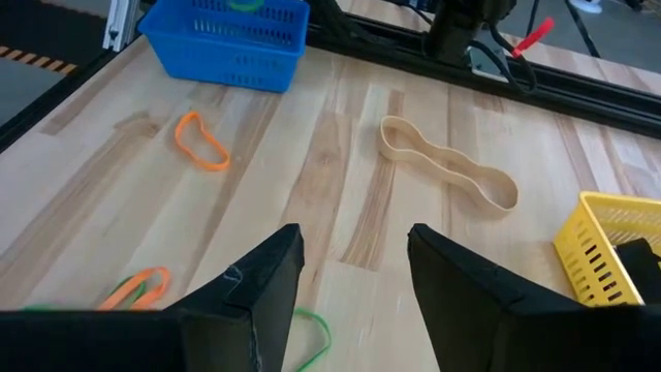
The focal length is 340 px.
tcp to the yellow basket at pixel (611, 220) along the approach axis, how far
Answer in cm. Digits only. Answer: 15.5
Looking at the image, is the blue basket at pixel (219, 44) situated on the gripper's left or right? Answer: left
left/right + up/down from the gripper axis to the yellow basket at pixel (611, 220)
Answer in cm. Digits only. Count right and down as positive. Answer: (+22.7, +7.2)
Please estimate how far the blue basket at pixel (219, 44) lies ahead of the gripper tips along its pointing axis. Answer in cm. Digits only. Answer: 24.2
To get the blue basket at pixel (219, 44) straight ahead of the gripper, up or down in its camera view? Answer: up
